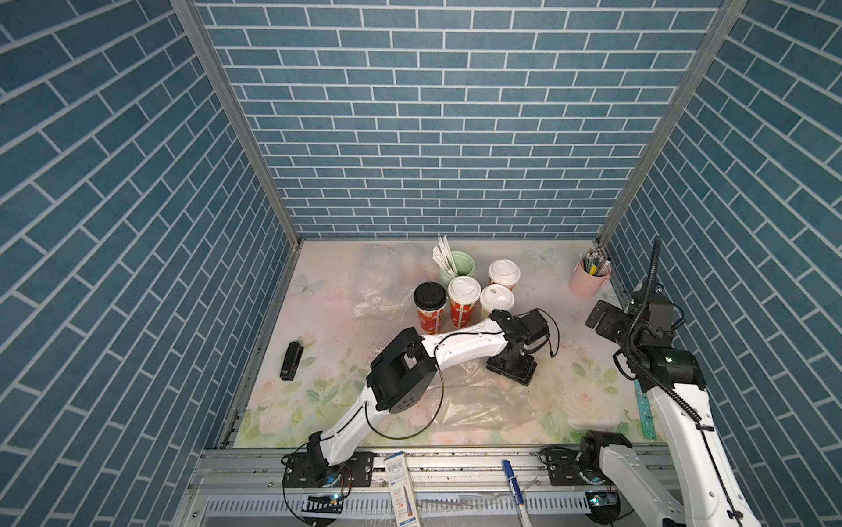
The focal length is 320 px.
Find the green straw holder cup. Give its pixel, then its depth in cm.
(464, 261), 100.5 cm
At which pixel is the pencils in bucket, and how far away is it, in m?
(597, 262), 0.965 m
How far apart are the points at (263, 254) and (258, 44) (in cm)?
58.3
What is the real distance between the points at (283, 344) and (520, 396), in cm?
70.0
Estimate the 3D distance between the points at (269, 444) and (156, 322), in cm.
38.5
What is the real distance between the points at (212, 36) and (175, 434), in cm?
90.5
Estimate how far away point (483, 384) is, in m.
0.874
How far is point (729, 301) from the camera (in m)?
0.732
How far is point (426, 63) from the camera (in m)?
0.805
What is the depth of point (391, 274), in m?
1.099
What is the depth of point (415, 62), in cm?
80.3
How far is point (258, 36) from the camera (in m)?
0.763
